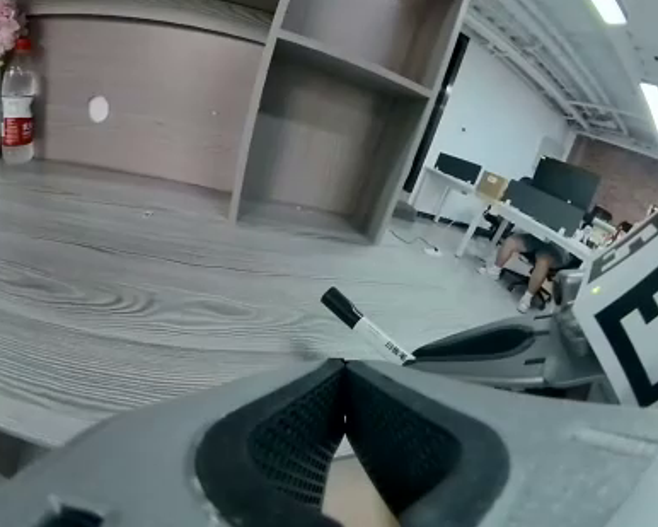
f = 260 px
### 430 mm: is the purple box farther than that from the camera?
not in frame

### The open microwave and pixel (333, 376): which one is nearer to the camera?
not visible

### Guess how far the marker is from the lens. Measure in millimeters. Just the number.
206

